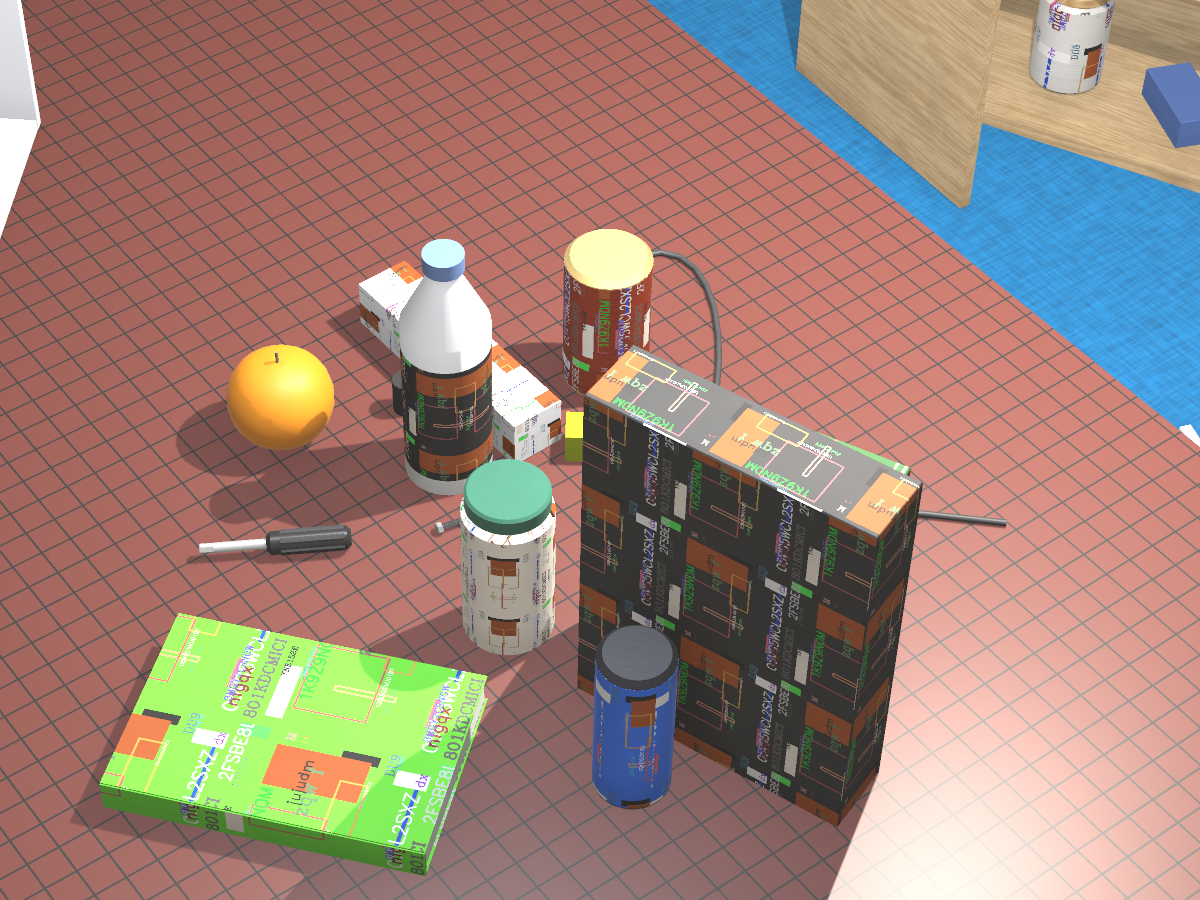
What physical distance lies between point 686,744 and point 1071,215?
1485mm

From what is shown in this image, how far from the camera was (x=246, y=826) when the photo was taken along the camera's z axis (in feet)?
5.843

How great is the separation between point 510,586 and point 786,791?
23.0cm

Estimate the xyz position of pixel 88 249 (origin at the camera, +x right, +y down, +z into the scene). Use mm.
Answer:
(-409, -160, 2185)

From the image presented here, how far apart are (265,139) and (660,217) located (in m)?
0.342

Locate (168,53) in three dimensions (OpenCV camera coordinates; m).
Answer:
(-0.373, -0.343, 2.361)

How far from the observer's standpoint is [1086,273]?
3099mm

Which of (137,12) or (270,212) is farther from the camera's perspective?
(137,12)

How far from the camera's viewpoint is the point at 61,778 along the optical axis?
1.821 meters

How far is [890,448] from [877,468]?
16.27 inches

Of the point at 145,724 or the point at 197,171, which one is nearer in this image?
the point at 145,724

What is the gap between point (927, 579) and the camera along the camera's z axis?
195.8 centimetres

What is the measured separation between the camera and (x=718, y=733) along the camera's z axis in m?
1.817

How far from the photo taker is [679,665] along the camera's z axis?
1.795 m

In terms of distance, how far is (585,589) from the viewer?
1.804 m

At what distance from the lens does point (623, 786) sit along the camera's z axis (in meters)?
1.790
